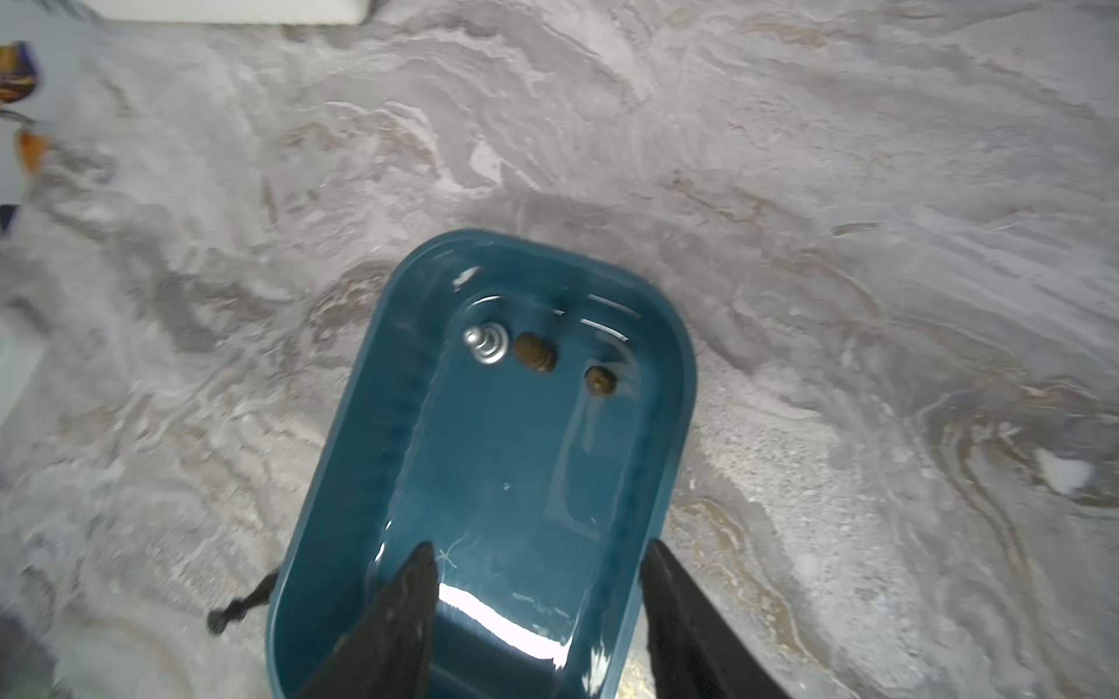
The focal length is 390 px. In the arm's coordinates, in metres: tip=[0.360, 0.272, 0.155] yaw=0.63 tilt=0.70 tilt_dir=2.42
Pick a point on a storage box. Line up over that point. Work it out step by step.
Storage box: pixel (516, 459)
Spot straight below the gripper: (587, 487)
Offset right in the picture ≈ -0.044 m
Offset up in the picture ≈ 0.014 m
Picture right, in the arm's axes = (cos(yaw), sin(yaw)) = (cos(0.63), sin(0.63)) = (0.808, 0.589)
Picture up, in the arm's axes = (-sin(yaw), cos(yaw)) = (-0.589, 0.808)
Move = offset right * picture right + offset up * picture up = -0.044 * (0.808, 0.589) + 0.014 * (-0.589, 0.808) = (-0.044, -0.015) m
New position = tip + move = (0.360, 0.272) + (-0.044, -0.015) = (0.316, 0.257) m
Length of the move = sqrt((-0.044)^2 + (-0.015)^2) = 0.046 m
Lined up before the move (within 0.02 m)? 0.046 >= 0.02, so no
